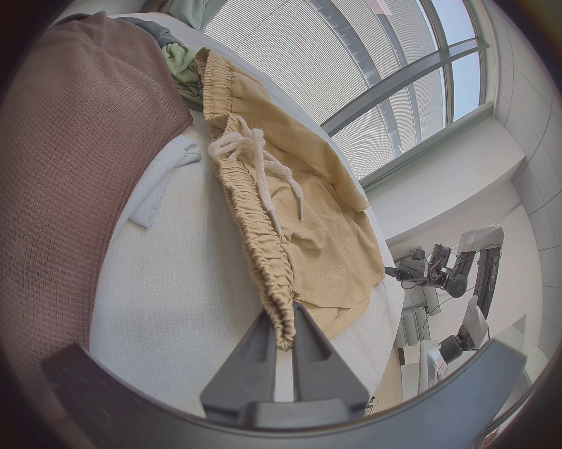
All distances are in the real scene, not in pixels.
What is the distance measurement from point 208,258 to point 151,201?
5.1cm

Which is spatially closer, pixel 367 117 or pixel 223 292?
pixel 223 292

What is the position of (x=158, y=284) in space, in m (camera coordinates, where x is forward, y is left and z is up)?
(0.065, 0.065, -0.032)

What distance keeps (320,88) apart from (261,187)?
56.20 inches

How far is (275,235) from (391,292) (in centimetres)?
58.7

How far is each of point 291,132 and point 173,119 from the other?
0.388 feet

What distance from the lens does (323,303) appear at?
5.46 inches

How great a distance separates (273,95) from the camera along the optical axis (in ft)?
1.510

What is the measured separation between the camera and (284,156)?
0.587ft

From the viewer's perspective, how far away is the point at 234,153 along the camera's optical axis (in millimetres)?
111

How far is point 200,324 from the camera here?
0.232 ft

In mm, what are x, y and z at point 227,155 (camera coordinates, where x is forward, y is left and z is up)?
(110, 42, 55)

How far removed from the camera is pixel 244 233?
0.085 m

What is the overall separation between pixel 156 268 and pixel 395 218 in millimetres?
2229

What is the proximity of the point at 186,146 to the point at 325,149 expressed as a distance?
0.173 meters

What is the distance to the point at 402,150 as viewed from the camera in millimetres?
1499

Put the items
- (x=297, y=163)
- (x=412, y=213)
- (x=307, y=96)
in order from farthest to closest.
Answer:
1. (x=412, y=213)
2. (x=307, y=96)
3. (x=297, y=163)

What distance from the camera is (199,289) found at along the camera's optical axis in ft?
0.263

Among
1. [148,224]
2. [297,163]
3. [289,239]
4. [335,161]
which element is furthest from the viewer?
[335,161]

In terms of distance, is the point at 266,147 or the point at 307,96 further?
the point at 307,96

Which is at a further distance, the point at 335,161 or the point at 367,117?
the point at 367,117

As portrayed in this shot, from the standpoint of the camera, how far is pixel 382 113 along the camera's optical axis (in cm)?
108.5

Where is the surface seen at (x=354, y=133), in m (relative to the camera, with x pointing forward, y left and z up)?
(1.298, -0.746, 0.920)
